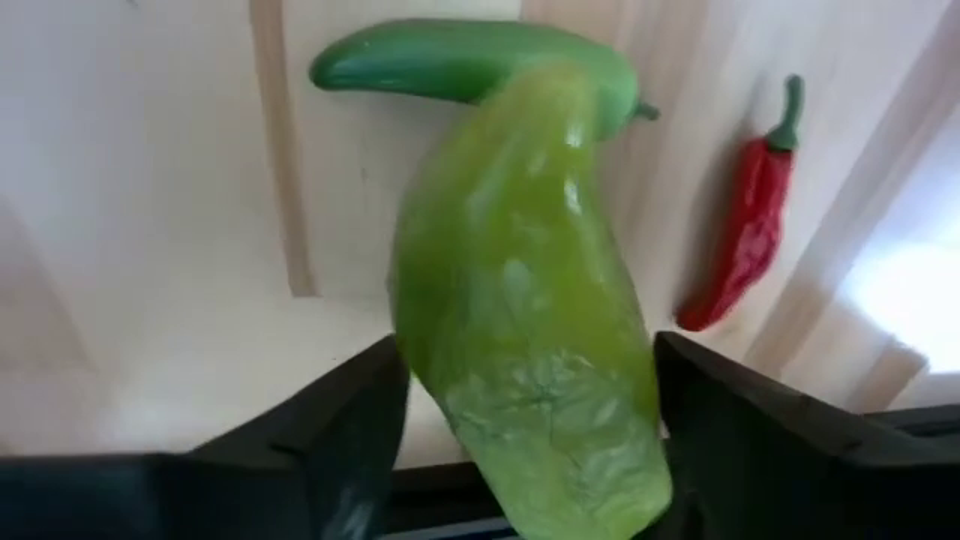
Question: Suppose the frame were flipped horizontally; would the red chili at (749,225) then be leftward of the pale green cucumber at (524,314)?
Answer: yes

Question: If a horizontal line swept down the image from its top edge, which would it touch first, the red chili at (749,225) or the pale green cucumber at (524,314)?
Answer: the red chili

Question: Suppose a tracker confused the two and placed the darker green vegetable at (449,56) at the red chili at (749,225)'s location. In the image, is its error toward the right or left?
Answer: right

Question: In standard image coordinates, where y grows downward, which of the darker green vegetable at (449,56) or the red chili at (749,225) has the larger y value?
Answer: the red chili

